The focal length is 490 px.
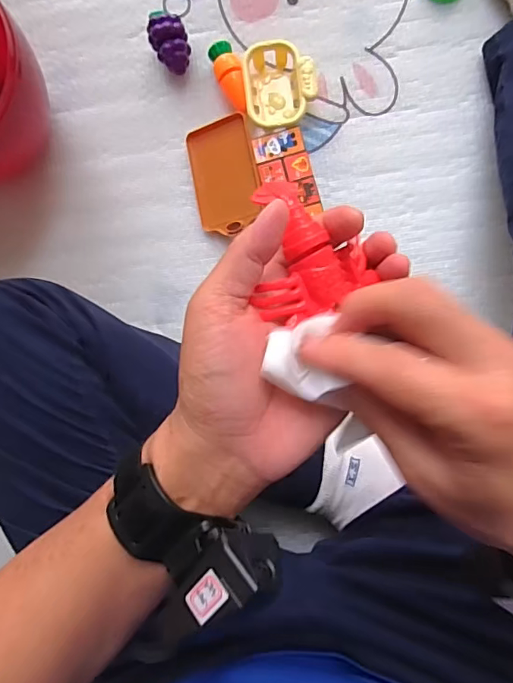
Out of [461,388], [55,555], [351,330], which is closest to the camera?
[461,388]

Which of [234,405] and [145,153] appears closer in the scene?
[234,405]

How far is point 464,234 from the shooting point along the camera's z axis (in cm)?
54.4

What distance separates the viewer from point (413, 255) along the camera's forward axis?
54.7 centimetres

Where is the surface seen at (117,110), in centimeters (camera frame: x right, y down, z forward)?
(-16.5, -27.5, 57.6)

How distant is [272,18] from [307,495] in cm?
53.5

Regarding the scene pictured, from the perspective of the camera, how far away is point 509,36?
0.493m

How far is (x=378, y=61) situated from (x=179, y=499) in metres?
0.529

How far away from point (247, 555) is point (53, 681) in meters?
0.141

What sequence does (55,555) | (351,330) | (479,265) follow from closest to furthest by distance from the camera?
1. (351,330)
2. (55,555)
3. (479,265)

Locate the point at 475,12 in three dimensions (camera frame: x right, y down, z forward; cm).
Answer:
(24.7, -37.1, 53.2)

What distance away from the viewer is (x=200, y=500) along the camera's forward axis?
248 millimetres

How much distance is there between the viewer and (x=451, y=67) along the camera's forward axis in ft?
1.769

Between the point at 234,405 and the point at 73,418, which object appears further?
the point at 73,418

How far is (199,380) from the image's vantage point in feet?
0.753

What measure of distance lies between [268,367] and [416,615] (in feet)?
0.990

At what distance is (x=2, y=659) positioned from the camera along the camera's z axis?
257 millimetres

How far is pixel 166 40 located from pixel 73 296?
0.313 metres

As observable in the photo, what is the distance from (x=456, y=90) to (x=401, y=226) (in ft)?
0.545

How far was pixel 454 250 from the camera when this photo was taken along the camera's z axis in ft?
1.788

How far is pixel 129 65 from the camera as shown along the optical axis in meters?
0.575

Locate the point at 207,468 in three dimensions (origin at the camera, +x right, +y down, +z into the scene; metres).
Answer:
(-0.024, 0.062, 0.243)

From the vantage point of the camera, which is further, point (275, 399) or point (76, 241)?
point (76, 241)
